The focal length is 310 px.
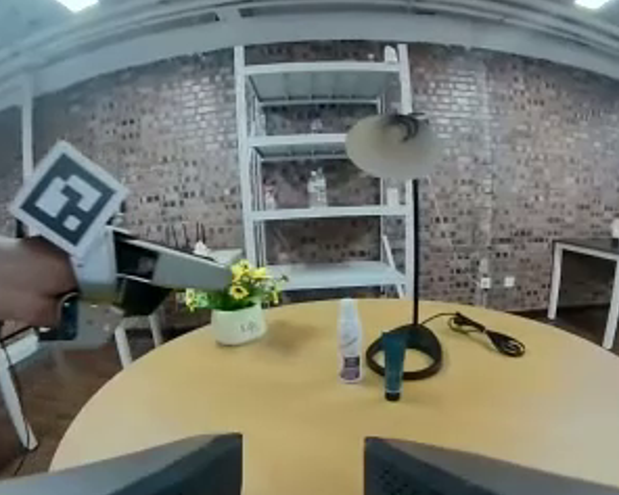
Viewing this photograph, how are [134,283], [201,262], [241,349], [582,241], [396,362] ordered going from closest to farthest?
[134,283]
[201,262]
[396,362]
[241,349]
[582,241]

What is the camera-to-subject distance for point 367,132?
0.474 metres

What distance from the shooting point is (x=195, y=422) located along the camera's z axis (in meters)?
0.402

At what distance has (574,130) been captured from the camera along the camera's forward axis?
2.350 meters

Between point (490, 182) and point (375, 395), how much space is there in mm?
2554

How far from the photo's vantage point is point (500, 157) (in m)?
2.406

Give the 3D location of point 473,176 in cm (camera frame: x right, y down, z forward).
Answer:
(135.3, -60.8, 243.2)

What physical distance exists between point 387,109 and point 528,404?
2423 millimetres

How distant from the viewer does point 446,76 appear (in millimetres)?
2354

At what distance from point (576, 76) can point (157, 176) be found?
3.913m

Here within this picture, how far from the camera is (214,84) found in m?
2.389

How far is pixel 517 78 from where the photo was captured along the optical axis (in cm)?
232.7

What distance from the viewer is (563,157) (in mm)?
2381

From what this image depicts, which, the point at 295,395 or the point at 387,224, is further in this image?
the point at 387,224

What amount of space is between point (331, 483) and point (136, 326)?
2.885m

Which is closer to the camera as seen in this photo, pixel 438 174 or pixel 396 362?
pixel 396 362

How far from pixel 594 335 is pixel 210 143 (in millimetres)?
3523

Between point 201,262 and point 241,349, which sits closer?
point 201,262

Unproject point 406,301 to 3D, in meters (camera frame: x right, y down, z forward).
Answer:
(0.297, 0.163, 0.924)

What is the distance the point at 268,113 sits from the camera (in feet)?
7.868

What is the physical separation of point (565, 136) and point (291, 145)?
2.525 metres

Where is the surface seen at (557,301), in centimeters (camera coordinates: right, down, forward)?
(236.7, 47.2, 251.6)

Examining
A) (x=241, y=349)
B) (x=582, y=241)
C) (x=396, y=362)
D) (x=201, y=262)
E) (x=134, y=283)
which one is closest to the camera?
(x=134, y=283)
